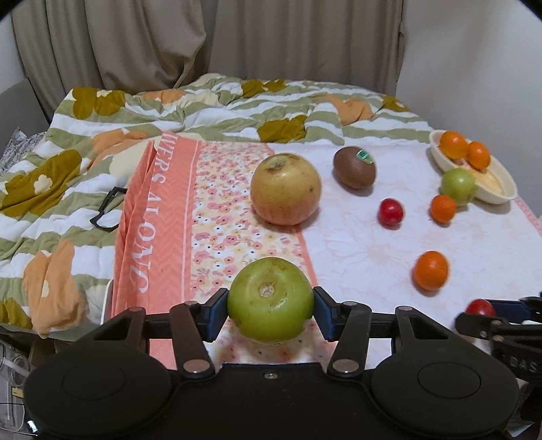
(1) Would the green apple located at (x=270, y=300) go between two walls 2 cm apart? (yes/no)
Solution: no
(2) Give the 3D distance separating the pink floral cloth located at (x=210, y=217) and the rumpled flowered quilt located at (x=68, y=162). [centimetres]
Solution: around 71.7 cm
(3) Which one's nearer, the rumpled flowered quilt located at (x=68, y=162) or the pink floral cloth located at (x=210, y=217)?
Solution: the pink floral cloth
